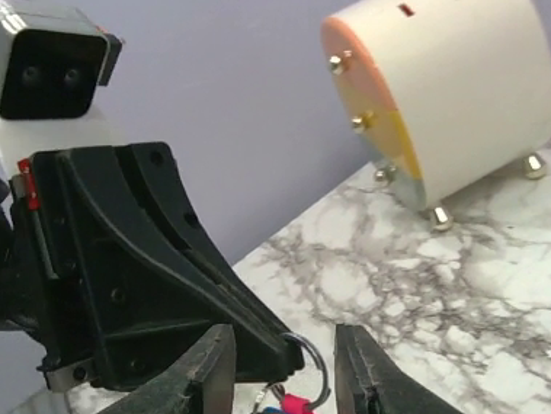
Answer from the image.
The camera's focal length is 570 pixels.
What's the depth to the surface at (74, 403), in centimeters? 73.5
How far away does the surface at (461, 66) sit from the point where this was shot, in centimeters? 55.8
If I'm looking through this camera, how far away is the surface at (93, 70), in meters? 0.253
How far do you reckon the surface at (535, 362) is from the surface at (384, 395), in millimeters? 427
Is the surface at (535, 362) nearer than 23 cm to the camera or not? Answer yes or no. No.
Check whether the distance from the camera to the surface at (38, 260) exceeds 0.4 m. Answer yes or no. No.
